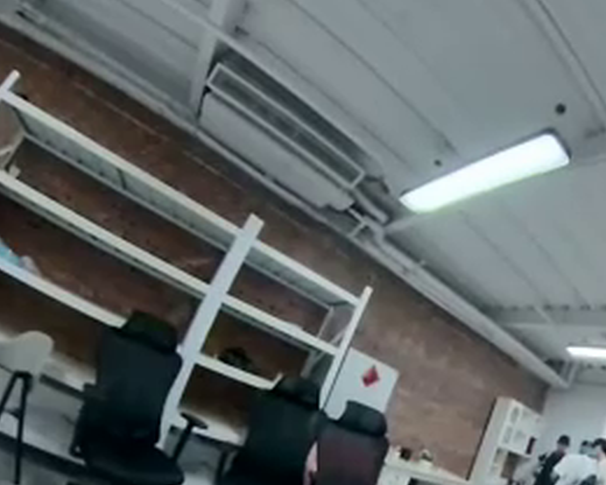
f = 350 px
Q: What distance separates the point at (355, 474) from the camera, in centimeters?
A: 166 centimeters
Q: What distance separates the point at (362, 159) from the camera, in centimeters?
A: 269 centimeters
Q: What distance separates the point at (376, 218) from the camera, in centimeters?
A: 307 centimeters
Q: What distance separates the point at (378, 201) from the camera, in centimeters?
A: 318 centimeters
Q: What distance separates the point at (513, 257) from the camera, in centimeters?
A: 271 centimeters
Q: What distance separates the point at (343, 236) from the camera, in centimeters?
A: 337 centimeters
